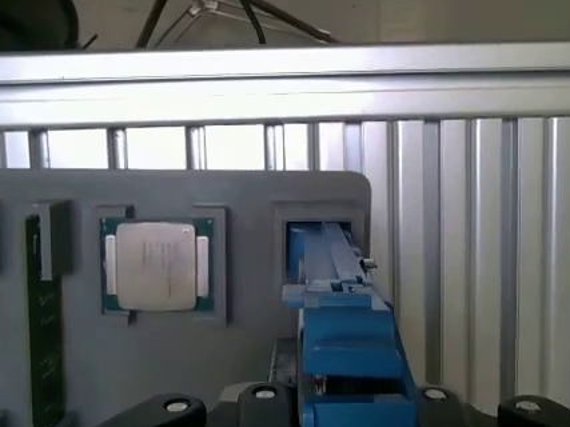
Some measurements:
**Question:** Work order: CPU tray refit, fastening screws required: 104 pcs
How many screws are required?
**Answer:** The work order requires 104 pcs.

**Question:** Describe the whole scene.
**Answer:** A grey holder with raised brackets sits on a ribbed metal surface, holding a square silver computer chip and a narrow green circuit board. A blue gripper reaches in from the bottom edge, over a square slot on the right of the holder. Some dark cables lie beyond the metal rail at the top.

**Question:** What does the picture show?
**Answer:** A blue gripper is reaching over a grey holder with computer parts on a ribbed metal surface.

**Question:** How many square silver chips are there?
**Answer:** There is one square silver chip.

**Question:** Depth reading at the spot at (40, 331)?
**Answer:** I'd say 24.7 centimeters.

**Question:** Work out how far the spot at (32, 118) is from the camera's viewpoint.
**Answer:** The spot at (32, 118) sits about 25.9 centimeters away.

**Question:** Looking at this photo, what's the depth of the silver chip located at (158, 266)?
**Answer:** About 24.8 centimeters from the camera.

